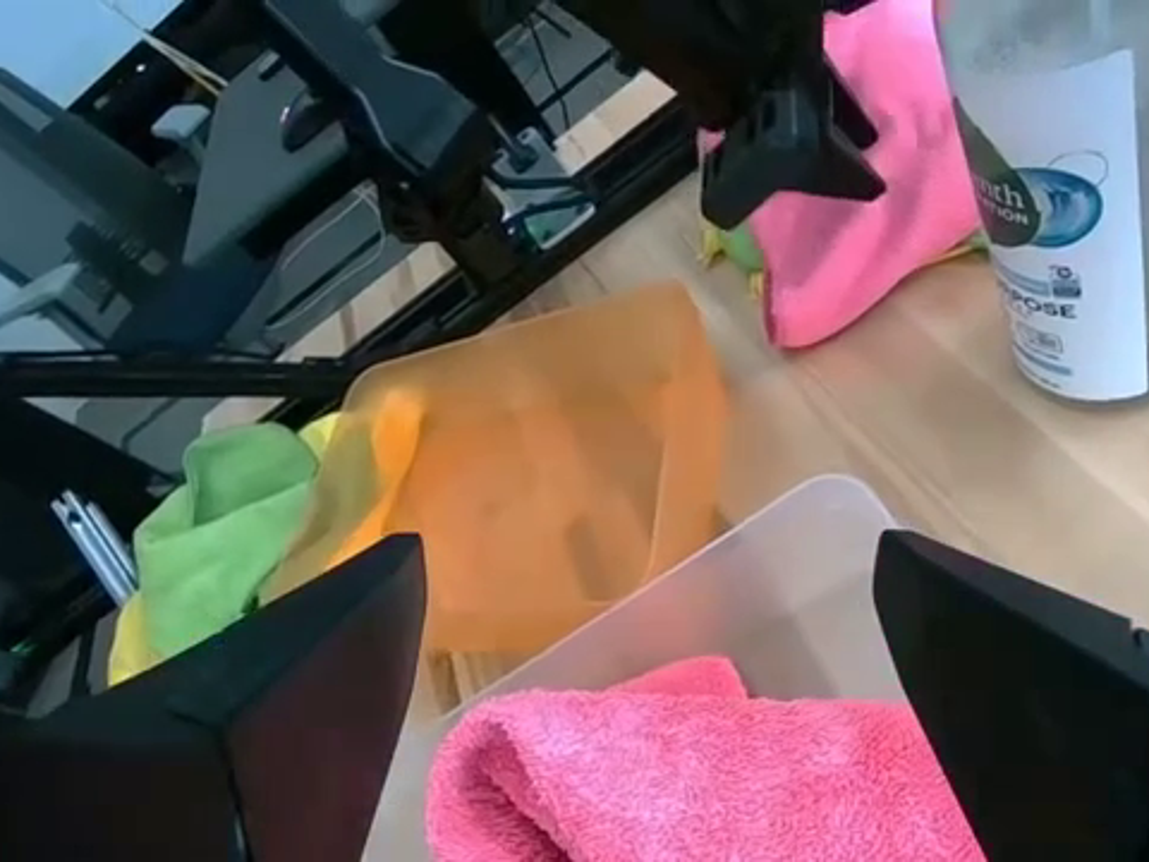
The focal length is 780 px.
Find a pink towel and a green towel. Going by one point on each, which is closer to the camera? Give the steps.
Pink towel: at (649, 769), depth ~ 26.5 cm
Green towel: at (214, 539), depth ~ 51.7 cm
Comparison: 26.5 < 51.7
Answer: pink towel
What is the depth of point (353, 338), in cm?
71.7
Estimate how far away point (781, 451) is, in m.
0.405
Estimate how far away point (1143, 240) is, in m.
0.254
